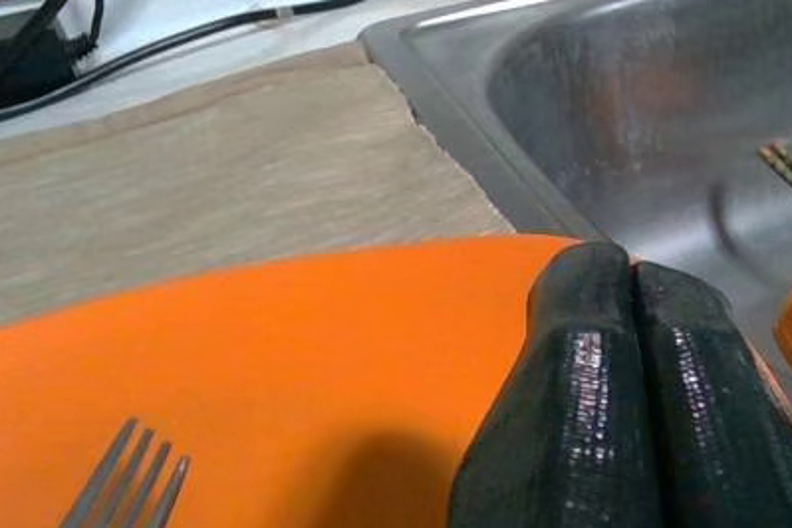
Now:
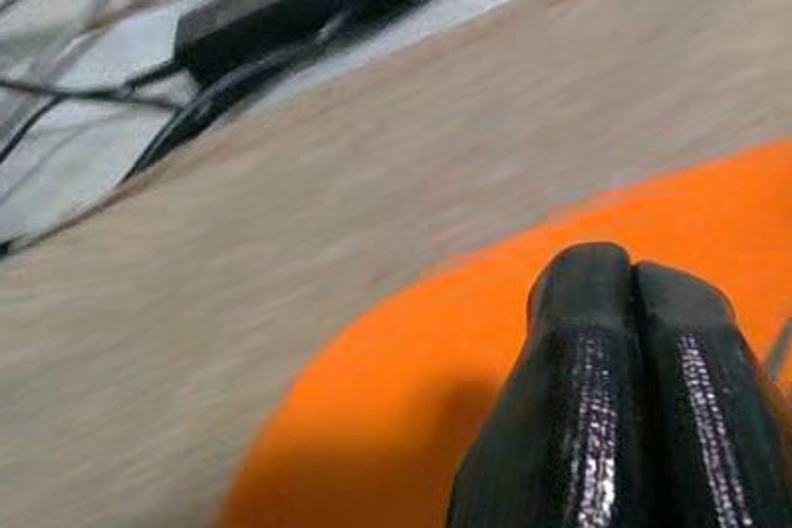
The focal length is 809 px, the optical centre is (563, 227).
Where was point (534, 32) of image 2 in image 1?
[137, 142]
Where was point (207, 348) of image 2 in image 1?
out of view
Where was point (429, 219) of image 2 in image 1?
out of view
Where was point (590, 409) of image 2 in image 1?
on the gripper
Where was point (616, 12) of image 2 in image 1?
[219, 133]
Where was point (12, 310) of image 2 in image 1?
out of view
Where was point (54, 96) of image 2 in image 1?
out of view
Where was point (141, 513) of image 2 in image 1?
out of view
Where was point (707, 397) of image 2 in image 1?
on the gripper
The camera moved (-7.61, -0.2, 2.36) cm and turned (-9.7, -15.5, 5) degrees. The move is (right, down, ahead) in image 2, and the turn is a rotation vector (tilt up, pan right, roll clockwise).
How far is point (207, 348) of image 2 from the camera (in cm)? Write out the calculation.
Match in image 1: out of view, so can't triangulate
Depth ≈ 25.1 cm
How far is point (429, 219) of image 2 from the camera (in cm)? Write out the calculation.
Match in image 1: out of view, so can't triangulate
Depth ≈ 26.2 cm
